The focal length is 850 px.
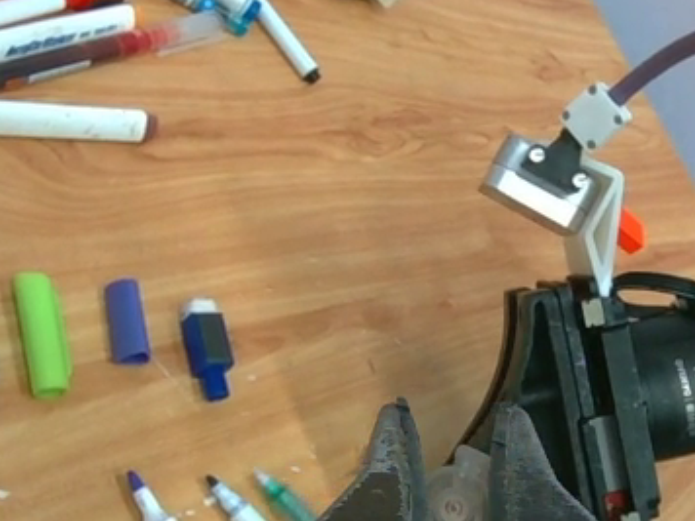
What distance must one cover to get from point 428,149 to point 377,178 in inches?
2.28

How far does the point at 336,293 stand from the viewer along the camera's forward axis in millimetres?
396

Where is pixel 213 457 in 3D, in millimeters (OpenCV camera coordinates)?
(-48, 73, 315)

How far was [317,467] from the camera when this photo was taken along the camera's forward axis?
33.9 cm

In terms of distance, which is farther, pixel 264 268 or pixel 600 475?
pixel 264 268

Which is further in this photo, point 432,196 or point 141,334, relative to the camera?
point 432,196

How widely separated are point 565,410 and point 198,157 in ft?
0.650

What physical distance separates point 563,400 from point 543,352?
1.9 cm

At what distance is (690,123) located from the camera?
2.607 feet

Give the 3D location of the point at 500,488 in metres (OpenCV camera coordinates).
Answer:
(0.019, 0.028, 0.100)

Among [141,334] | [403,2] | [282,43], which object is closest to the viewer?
[141,334]

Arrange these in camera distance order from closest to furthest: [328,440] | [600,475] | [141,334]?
[600,475], [141,334], [328,440]

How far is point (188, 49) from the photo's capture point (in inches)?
16.42

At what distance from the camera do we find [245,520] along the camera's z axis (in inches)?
11.98

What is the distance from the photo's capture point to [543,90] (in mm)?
639

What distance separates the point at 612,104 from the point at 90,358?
0.672ft

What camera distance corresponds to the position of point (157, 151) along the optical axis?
1.233ft

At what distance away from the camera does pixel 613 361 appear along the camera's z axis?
28.1cm

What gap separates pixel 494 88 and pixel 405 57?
0.086 m

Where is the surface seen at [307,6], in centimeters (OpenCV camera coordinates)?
(-2.0, -14.3, 49.8)

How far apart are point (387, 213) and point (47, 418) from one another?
214 mm

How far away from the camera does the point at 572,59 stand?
0.700 m
